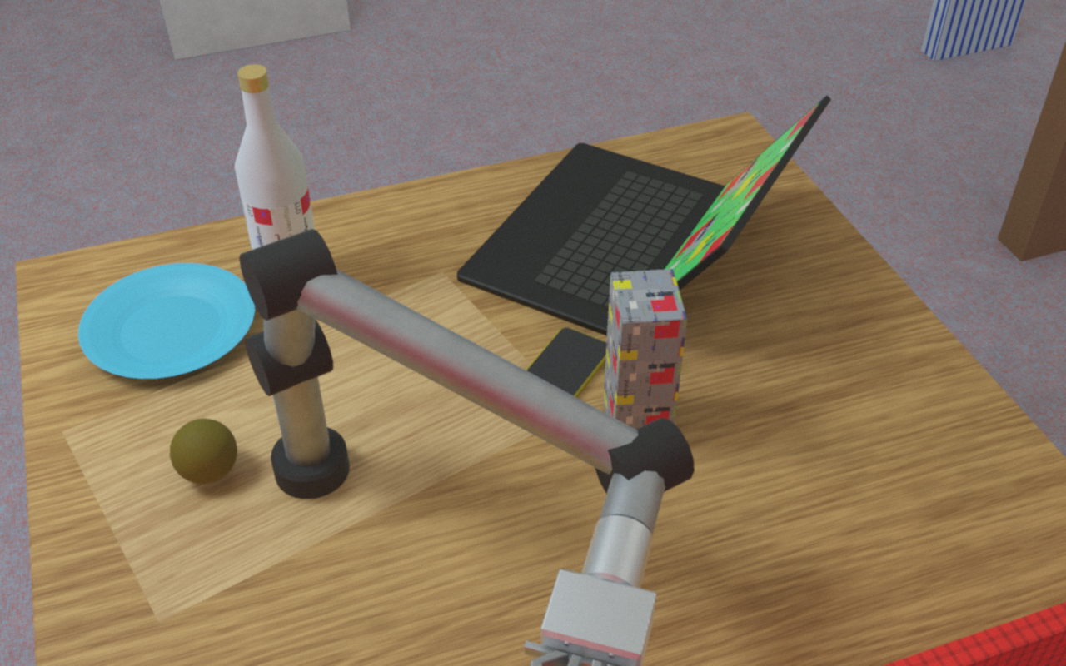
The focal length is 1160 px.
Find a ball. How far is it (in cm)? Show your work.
Location: (203, 451)
Opposite edges: (170, 451), (236, 451)
Size in the image = 236 - 170 = 66 px
True size ≈ 6.5 cm
Distance from the camera = focal length · true size / size in the image = 1160 · 6.5 / 66 = 114.2 cm
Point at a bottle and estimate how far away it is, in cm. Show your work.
Location: (269, 168)
Opposite edges: (235, 160), (296, 147)
Size in the image = √((296 - 235)² + (160 - 147)²) = 62 px
True size ≈ 6.8 cm
Distance from the camera = focal length · true size / size in the image = 1160 · 6.8 / 62 = 127.2 cm
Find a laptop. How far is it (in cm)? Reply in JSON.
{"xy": [619, 227], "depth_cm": 149.2}
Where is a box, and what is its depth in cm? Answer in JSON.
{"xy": [644, 346], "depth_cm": 112.6}
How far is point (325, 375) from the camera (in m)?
1.31
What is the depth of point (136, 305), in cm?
139.3
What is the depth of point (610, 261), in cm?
144.2
